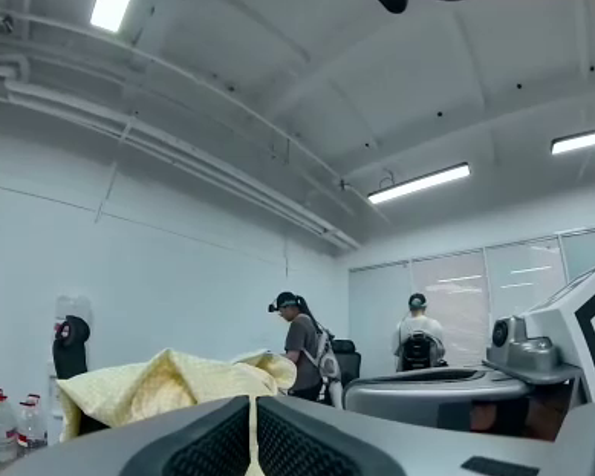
### Relative to the camera, is the point at x=146, y=299 nearer than the point at x=288, y=187?
A: No B: Yes
B

### Distance to the point at x=395, y=127 exceeds distance to the point at x=211, y=325 by how much?
A: 3.0m B: 1.6m C: 0.8m
C

### What's the distance from my viewpoint to the point at x=245, y=166?
A: 3.0m B: 0.3m C: 0.6m D: 1.4m
A

### Compute the depth of the point at x=251, y=94 in camera coordinates.
A: 0.5m B: 1.2m C: 0.2m D: 2.5m
D

### How long would a straight line from the point at x=251, y=94 to the point at x=146, y=299 be?
A: 8.7m B: 2.5m C: 16.1m D: 4.7m
B

